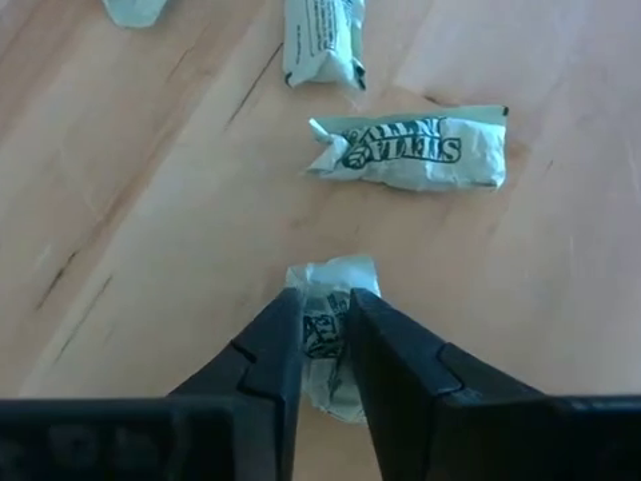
What's the depth of the sachet at (334, 273) in this frame in millimeters? Answer in JSON.
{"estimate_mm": 108}
How far back from the lens is the spot at (456, 364) in millimeters? Answer in JSON.
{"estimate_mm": 71}
what depth is the spot at (199, 35) at
Use millimeters. Answer in JSON.
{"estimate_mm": 124}
dist the sachet at (334, 273) to the spot at (456, 364) in millimeters? Answer in JSON.
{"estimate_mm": 43}
i need the depth for the spot at (119, 64)
Use millimeters. Answer in JSON.
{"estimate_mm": 121}
